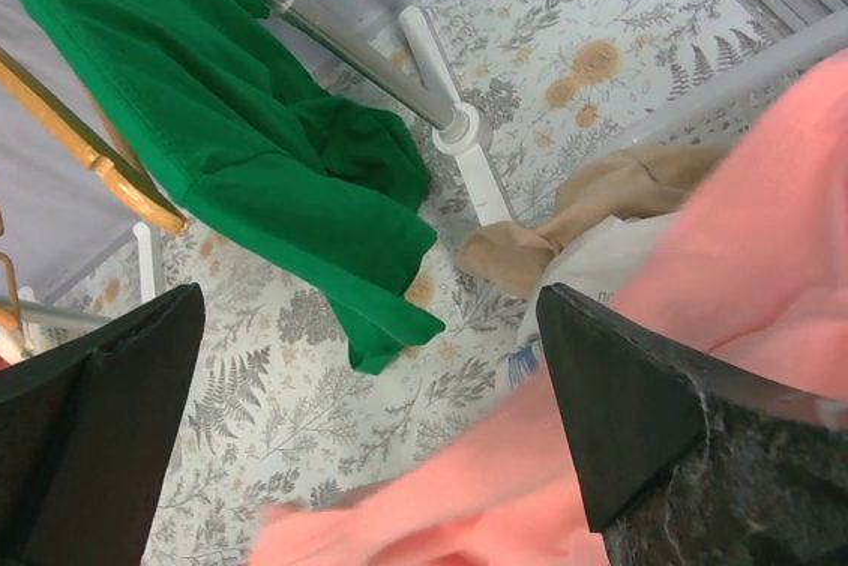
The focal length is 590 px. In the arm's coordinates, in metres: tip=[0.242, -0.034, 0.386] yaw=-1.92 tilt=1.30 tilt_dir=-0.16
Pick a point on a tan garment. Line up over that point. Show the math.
Tan garment: pixel (643, 182)
Spot straight below the gripper: (670, 386)
Error right in the picture ≈ 0.028 m, after correcting for the viewing angle (in raw pixels, the point is left of the landing spot)
Error up in the picture ≈ 0.113 m
Picture right, in the arm's axes = (cos(yaw), sin(yaw)) = (cos(-1.92), sin(-1.92)) = (-0.342, -0.940)
Picture up, in the arm's axes = (-sin(yaw), cos(yaw)) = (0.940, -0.342)
Move = error right × picture right + error up × picture up = 0.028 × (-0.342, -0.940) + 0.113 × (0.940, -0.342) = (0.097, -0.065) m
Target = tip + move = (0.242, -0.034) + (0.097, -0.065) = (0.339, -0.099) m
Length of the move = √(0.097² + (-0.065)²) = 0.117 m
Lined up before the move (within 0.02 m)? 0.117 ≥ 0.02, so no
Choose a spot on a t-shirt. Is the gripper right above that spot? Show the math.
T-shirt: pixel (312, 179)
Spot straight below the gripper: (670, 386)
Error right in the picture ≈ -0.144 m
Error up in the picture ≈ 0.118 m
Picture right, in the arm's axes = (cos(yaw), sin(yaw)) = (cos(-1.92), sin(-1.92)) = (-0.342, -0.940)
Picture up, in the arm's axes = (-sin(yaw), cos(yaw)) = (0.940, -0.342)
Move = error right × picture right + error up × picture up = -0.144 × (-0.342, -0.940) + 0.118 × (0.940, -0.342) = (0.160, 0.095) m
Target = tip + move = (0.242, -0.034) + (0.160, 0.095) = (0.402, 0.061) m
Length of the move = √(0.160² + 0.095²) = 0.186 m
Lined up (within 0.02 m)? 0.186 ≥ 0.02, so no
